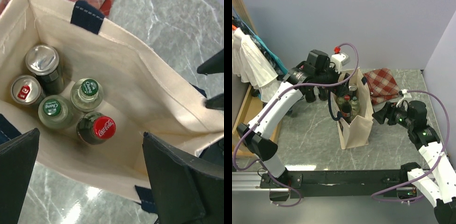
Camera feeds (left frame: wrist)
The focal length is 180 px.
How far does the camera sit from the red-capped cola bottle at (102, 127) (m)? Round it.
The camera is 0.21 m from the red-capped cola bottle at (102, 127).
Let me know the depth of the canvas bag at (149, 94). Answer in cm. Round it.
The depth is 31 cm.
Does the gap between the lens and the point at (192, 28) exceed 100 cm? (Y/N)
N
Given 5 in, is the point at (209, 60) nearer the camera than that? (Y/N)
N
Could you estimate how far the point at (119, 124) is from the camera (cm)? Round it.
I'd say 47 cm.
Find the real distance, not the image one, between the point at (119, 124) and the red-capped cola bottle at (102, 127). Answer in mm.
Best guess: 257 mm.
